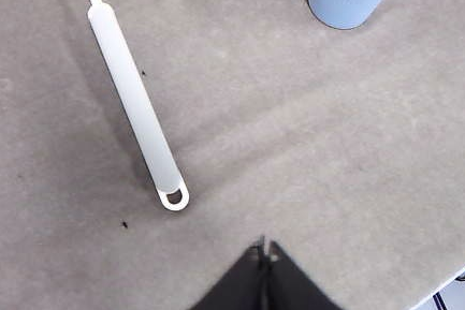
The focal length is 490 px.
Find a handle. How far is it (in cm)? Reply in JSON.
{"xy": [166, 177], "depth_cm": 33.8}
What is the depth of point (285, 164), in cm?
36.6
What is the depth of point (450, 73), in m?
0.43
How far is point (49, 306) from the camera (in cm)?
30.4
